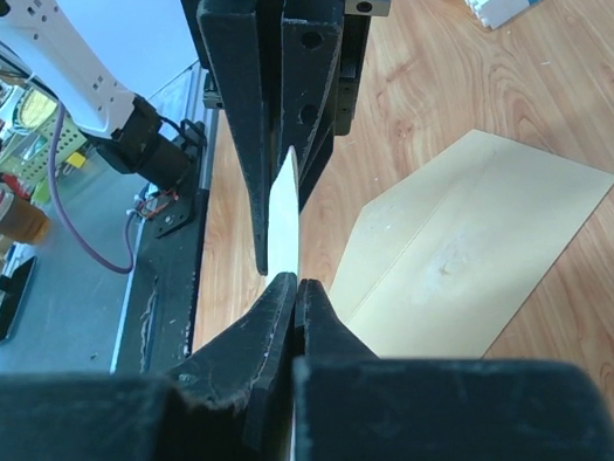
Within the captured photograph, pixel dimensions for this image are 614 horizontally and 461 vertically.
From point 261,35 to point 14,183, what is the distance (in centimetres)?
106.3

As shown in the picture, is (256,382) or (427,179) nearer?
(256,382)

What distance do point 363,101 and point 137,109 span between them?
280 millimetres

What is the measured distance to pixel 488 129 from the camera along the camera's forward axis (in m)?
0.421

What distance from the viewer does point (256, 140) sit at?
8.24 inches

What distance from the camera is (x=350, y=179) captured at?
50.0 cm

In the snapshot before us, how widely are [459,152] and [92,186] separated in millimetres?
732

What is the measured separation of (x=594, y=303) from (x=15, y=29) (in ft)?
1.699

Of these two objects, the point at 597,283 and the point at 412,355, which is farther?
the point at 412,355

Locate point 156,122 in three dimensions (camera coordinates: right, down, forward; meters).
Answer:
(-0.195, -0.141, 0.655)

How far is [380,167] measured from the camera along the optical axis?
481mm

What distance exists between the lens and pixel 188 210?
2.156ft

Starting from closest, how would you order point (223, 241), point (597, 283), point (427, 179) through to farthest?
1. point (597, 283)
2. point (427, 179)
3. point (223, 241)

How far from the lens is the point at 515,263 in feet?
1.134

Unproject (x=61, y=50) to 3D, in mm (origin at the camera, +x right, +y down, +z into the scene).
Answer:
(-245, -179, 502)

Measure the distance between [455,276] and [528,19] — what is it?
0.262 m

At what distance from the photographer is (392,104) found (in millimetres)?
518

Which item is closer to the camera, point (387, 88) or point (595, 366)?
point (595, 366)

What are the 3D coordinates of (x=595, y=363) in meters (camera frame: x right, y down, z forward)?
(0.168, 0.077, 0.286)

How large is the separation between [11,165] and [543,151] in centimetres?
103.4

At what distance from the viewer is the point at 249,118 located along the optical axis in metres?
0.205

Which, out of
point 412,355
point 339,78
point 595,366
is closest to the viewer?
point 339,78

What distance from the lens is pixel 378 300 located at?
0.405 metres
